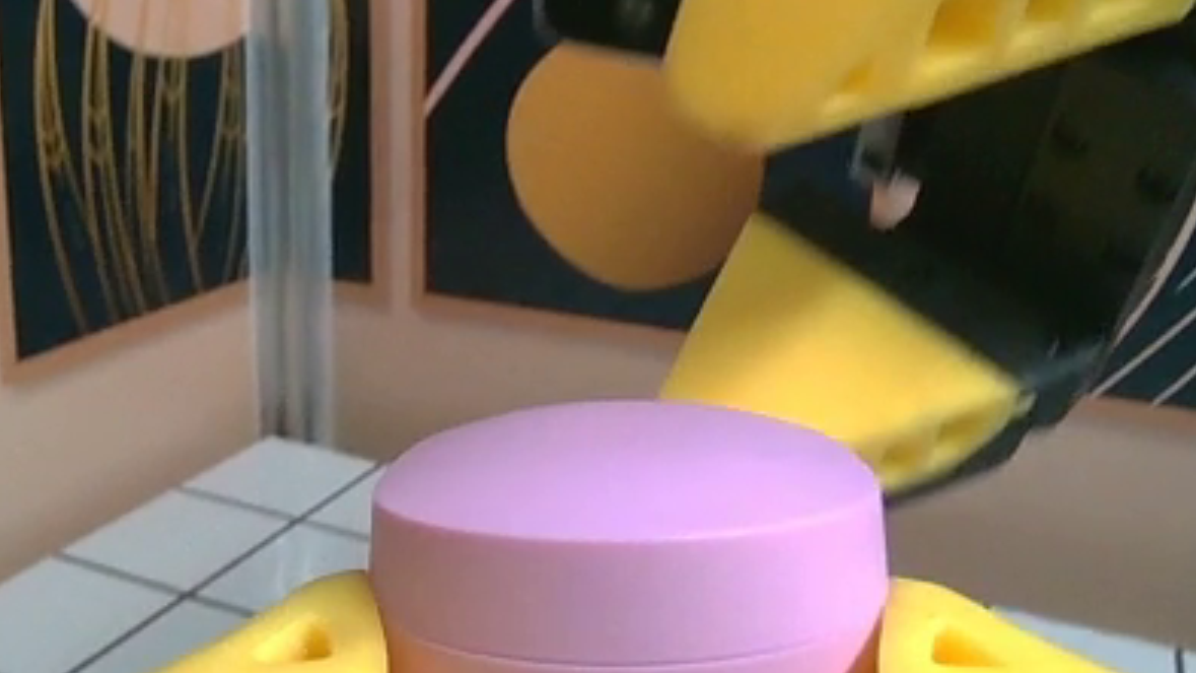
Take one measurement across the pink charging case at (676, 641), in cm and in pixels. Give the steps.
True size ≈ 3.2 cm
Endpoints: (388, 641), (874, 641)
Size in pixels = 874 - 388 = 486 px
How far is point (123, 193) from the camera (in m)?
0.737
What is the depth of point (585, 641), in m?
0.072
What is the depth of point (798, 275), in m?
0.213
